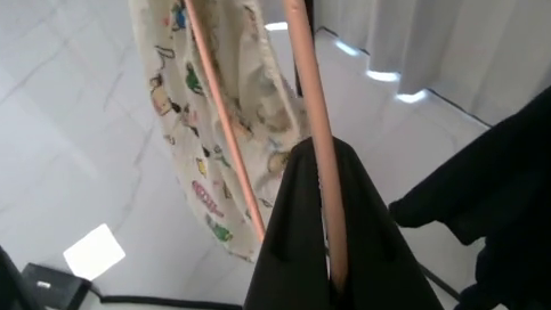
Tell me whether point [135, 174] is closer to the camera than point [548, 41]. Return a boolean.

false

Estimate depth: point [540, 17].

3.1 ft

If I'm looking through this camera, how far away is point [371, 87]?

4.8 ft

